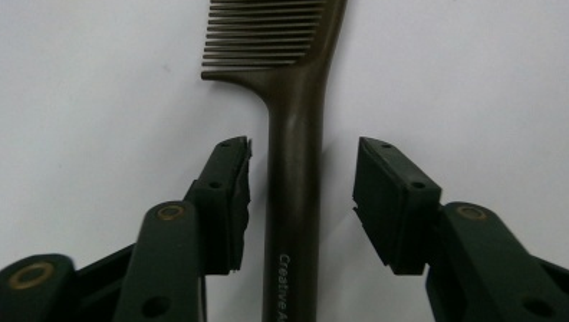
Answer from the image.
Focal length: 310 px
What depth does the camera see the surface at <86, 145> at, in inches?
5
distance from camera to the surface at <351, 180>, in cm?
12
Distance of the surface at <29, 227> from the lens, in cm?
13
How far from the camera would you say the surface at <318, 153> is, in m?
0.09
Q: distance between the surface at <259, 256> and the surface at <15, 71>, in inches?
5
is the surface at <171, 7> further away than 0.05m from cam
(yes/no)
yes
